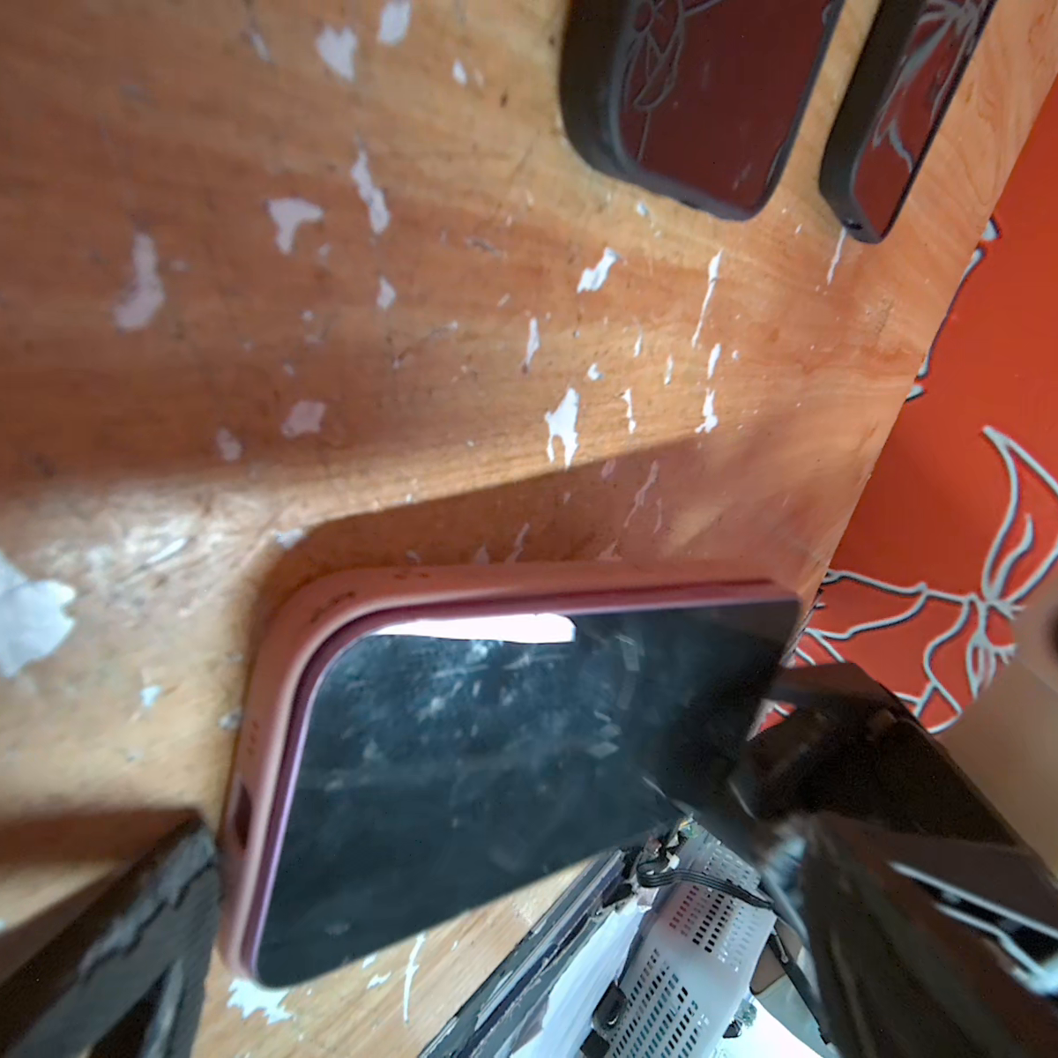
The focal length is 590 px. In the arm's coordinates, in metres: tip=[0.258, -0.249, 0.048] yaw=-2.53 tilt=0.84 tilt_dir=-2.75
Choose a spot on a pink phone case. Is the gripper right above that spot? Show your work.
Pink phone case: at (271, 686)
Spot straight below the gripper: (410, 768)
Error right in the image ≈ -0.015 m
Error up in the image ≈ 0.026 m
Image right, in the arm's axes = (cos(yaw), sin(yaw)) = (cos(-2.53), sin(-2.53)) = (-0.819, -0.574)
Image up, in the arm's axes = (-sin(yaw), cos(yaw)) = (0.574, -0.819)
Move = error right × image right + error up × image up = -0.015 × (-0.819, -0.574) + 0.026 × (0.574, -0.819) = (0.027, -0.013) m
New position = tip + move = (0.258, -0.249) + (0.027, -0.013) = (0.285, -0.262) m
Length of the move = √(0.027² + (-0.013)²) = 0.030 m
Lined up (within 0.02 m)? 0.030 ≥ 0.02, so no
